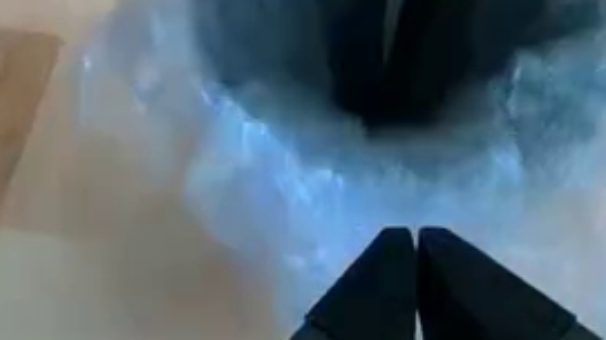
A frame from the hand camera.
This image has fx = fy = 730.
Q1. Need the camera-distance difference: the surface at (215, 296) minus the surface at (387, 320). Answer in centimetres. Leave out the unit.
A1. 13.7

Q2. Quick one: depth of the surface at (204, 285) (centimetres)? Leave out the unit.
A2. 21.2

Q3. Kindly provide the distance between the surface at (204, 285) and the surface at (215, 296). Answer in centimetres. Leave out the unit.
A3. 0.5

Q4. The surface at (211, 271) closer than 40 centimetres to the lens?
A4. yes

